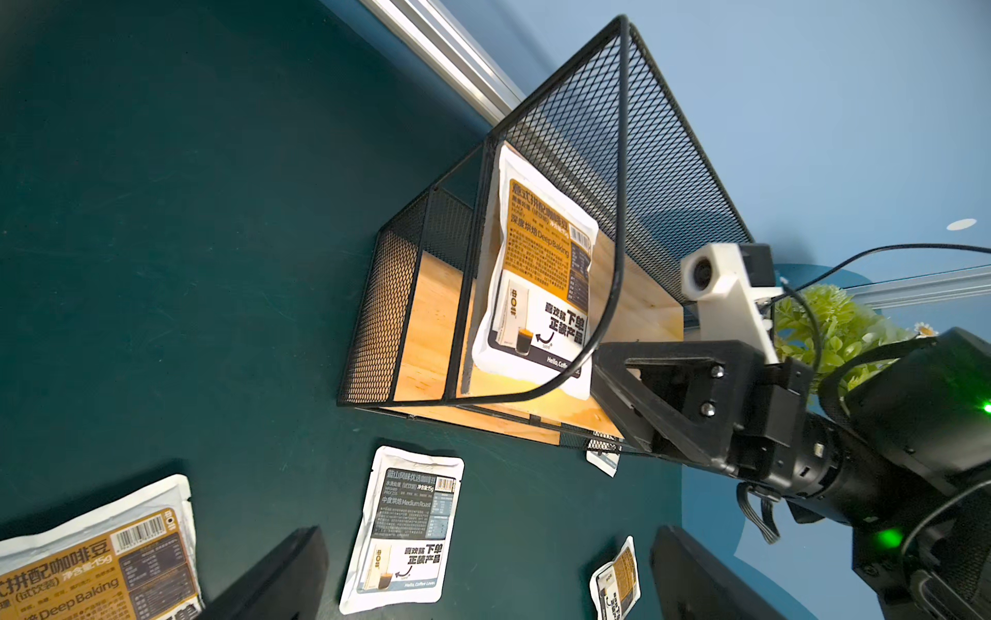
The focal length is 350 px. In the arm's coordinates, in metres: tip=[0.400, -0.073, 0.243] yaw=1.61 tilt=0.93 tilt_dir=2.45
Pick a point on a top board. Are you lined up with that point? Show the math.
Top board: at (648, 305)
Going straight down, the gripper lands at: (287, 443)
Error right in the picture ≈ 0.243 m
Error up in the picture ≈ 0.108 m
Picture right, in the arm's axes = (cos(yaw), sin(yaw)) = (cos(1.61), sin(1.61)) = (-0.039, 0.999)
Picture up, in the arm's axes = (-sin(yaw), cos(yaw)) = (-0.999, -0.039)
Move = error right × picture right + error up × picture up = 0.243 × (-0.039, 0.999) + 0.108 × (-0.999, -0.039) = (-0.117, 0.239) m
Goal = tip + move = (0.400, -0.073) + (-0.117, 0.239) = (0.283, 0.166) m
Distance to move = √((-0.117)² + 0.239²) = 0.266 m
Lined up (within 0.02 m)? 0.266 ≥ 0.02, so no
